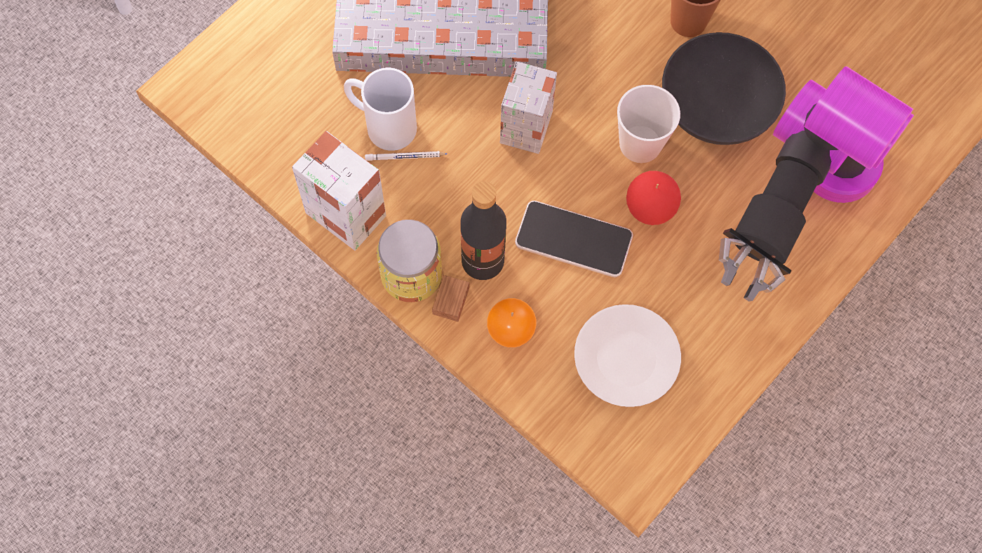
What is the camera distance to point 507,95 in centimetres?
183.0

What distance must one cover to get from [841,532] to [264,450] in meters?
1.037

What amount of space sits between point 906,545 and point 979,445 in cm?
23.5

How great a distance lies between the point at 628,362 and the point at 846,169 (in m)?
0.407

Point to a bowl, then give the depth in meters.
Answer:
(724, 88), 1.966 meters

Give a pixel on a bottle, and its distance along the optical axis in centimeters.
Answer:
[483,234], 171.8 centimeters

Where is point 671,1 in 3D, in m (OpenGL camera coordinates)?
(0.263, 0.401, -1.954)

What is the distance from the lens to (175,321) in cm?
249.2

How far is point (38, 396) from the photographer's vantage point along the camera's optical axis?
2439mm

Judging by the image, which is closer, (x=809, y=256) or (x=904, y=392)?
(x=809, y=256)

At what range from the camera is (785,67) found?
6.508 feet

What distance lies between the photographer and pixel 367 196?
1773 millimetres

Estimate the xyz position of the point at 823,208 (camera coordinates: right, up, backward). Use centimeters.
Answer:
(47.2, 9.6, -190.5)

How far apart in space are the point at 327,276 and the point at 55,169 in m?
0.578

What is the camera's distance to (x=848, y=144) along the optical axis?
1566 mm

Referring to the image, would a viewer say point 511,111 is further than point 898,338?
No

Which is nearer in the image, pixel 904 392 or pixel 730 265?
pixel 730 265

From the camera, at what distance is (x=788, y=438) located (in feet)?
7.964

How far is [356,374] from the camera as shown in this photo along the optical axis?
8.072 feet
